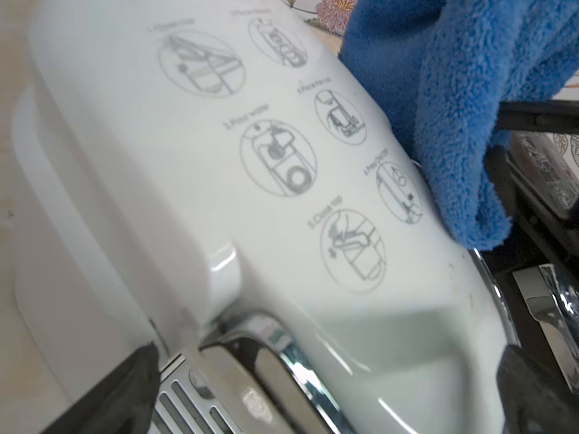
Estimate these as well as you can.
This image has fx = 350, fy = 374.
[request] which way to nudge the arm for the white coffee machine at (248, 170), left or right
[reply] left
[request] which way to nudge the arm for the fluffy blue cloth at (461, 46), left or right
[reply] right
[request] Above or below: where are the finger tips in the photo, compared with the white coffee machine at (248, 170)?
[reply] below
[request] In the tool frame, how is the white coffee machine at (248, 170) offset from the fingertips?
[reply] left: 0.8 in, up: 1.9 in and forward: 0.7 in
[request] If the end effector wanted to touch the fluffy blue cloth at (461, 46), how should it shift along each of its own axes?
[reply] right: 1.6 in, up: 2.8 in and forward: 1.9 in
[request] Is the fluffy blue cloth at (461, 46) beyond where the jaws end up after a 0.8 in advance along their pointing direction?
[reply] yep
